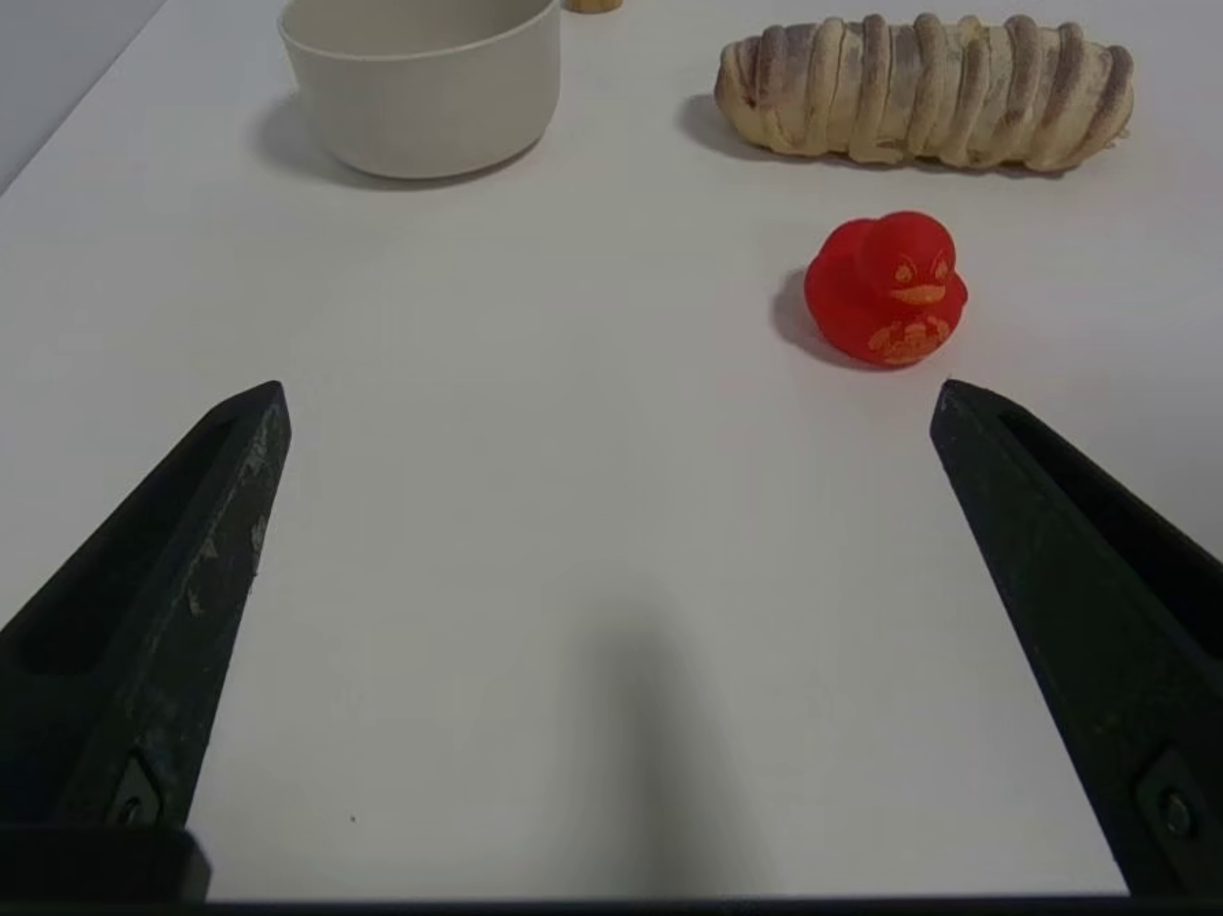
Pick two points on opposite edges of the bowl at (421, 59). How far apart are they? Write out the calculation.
Actual span ≈ 10.1 cm
Edges: (293, 75), (558, 61)
Span in pixels = √((558 - 293)² + (75 - 61)²) = 265 px
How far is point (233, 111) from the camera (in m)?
0.425
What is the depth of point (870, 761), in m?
0.182
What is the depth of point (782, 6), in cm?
45.4
